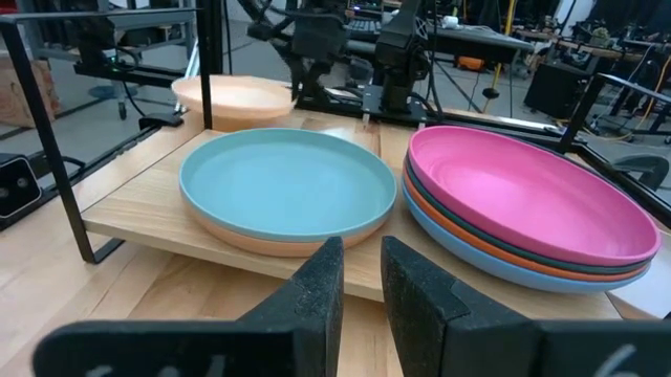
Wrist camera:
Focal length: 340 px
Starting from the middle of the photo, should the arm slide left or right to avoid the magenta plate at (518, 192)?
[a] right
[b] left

b

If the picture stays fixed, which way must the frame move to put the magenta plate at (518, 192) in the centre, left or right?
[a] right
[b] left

a

